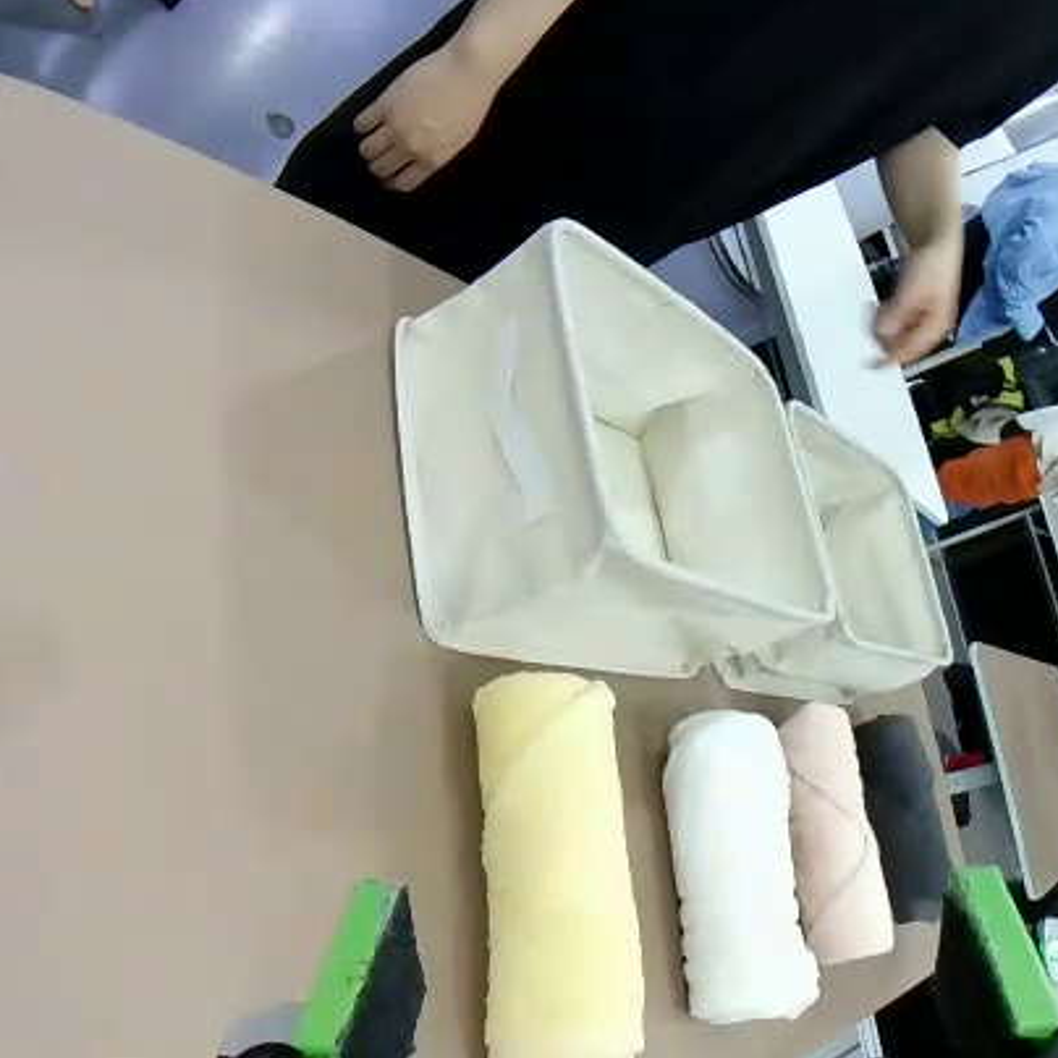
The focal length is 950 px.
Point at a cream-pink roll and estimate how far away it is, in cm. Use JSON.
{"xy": [839, 889], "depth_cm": 72.6}
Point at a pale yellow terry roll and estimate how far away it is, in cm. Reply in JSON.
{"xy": [566, 967], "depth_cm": 43.4}
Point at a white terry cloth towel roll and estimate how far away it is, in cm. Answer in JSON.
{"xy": [752, 967], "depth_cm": 57.1}
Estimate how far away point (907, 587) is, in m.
0.955
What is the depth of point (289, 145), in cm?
170.7
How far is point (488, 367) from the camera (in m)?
0.536
